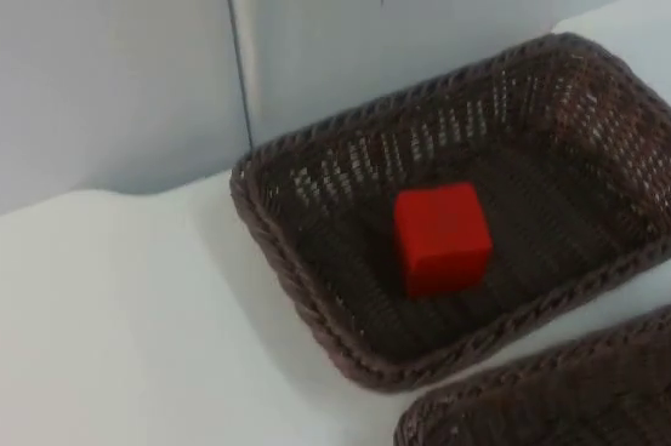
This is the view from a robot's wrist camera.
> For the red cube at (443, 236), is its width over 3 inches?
no
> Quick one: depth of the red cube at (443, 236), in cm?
44 centimeters
